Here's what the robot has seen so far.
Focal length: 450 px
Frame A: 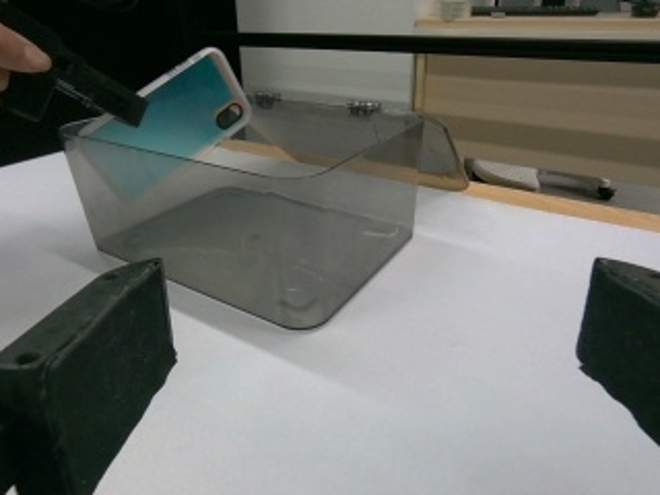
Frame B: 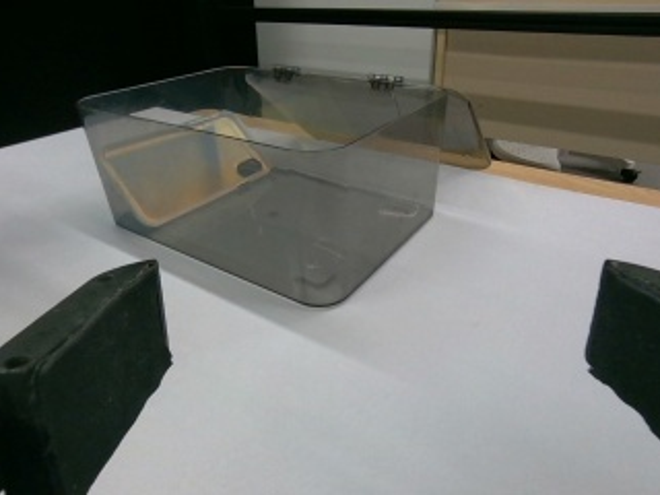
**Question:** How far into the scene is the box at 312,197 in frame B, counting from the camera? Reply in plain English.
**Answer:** The distance between the lens and the box at 312,197 in frame B is 9.1 in.

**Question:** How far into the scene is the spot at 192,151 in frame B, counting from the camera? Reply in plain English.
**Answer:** From where the picture was taken, the spot at 192,151 in frame B is about 10.4 in away.

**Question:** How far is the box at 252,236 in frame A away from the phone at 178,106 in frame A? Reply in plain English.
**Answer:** From the box at 252,236 in frame A to the phone at 178,106 in frame A it is 7.4 in.

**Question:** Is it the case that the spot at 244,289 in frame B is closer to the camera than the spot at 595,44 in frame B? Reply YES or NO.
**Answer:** YES.

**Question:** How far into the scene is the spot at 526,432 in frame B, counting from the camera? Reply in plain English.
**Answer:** The scene depth at the spot at 526,432 in frame B is 7.6 in.

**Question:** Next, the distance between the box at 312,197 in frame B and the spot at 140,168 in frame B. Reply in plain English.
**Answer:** As the crow flies, the box at 312,197 in frame B to the spot at 140,168 in frame B is 5.5 in.

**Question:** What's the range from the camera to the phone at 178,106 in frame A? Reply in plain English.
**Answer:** The distance from the camera to the phone at 178,106 in frame A is 14.9 in.

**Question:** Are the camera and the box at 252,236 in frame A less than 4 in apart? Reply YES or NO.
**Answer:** NO.

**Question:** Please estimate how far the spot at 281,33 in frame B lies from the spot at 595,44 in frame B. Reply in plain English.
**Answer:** In the real scene, the spot at 281,33 in frame B and the spot at 595,44 in frame B are separated by 41.3 in, point to point.

